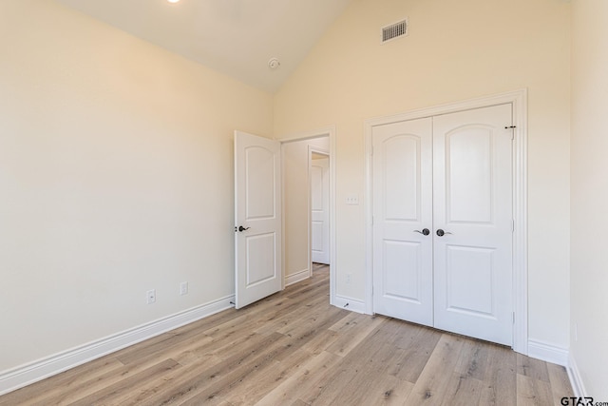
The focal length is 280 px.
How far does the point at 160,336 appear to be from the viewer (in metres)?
2.71

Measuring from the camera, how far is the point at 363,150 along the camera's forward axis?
3.17m

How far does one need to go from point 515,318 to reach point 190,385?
2.59m

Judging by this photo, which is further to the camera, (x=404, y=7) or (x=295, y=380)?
(x=404, y=7)

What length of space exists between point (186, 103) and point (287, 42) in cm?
139

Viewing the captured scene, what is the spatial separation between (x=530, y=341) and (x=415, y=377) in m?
1.06

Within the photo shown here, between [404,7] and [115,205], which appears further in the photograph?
[404,7]

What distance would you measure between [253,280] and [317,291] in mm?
997

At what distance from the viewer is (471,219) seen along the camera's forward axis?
2.56 metres

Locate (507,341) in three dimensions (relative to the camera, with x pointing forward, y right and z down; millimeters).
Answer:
(2414, 1729, 1177)

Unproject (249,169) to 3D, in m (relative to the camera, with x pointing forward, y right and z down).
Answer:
(3.43, -0.66, -0.40)

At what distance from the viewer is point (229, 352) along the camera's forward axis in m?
2.41

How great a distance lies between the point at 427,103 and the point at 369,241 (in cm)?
152

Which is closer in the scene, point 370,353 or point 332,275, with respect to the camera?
point 370,353

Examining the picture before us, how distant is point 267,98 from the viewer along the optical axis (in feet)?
12.8

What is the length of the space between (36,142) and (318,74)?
9.25 feet

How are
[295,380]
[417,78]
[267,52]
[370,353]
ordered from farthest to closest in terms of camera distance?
[267,52] > [417,78] > [370,353] > [295,380]

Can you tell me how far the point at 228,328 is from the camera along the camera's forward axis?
113 inches

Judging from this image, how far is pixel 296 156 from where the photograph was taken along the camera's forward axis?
445 centimetres

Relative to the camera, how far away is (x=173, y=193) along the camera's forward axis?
9.34 feet

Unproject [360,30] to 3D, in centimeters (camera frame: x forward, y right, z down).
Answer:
(321, 64, -194)

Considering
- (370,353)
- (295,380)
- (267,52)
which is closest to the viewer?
(295,380)

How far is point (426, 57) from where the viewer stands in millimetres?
2773
